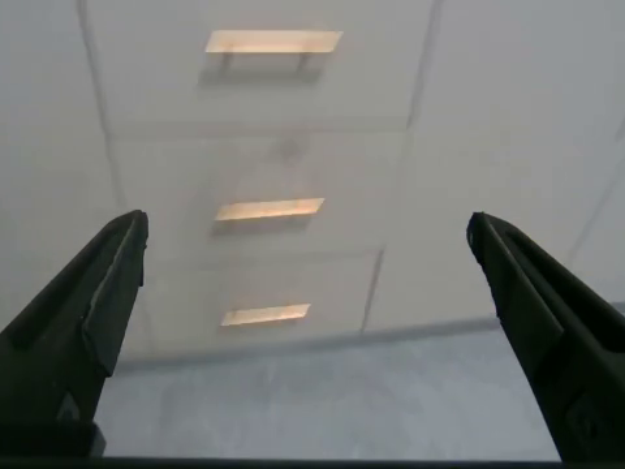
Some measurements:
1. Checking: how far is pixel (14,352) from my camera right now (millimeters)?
I'd estimate 78 millimeters.
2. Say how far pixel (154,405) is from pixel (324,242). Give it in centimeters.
That's roughly 44.7 centimeters.
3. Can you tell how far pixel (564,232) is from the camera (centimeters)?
Depth: 92.4 centimeters.
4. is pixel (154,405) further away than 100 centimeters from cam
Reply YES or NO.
NO
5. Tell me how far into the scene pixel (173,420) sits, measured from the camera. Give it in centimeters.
That's 76.9 centimeters.
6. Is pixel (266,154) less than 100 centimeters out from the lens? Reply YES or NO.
YES
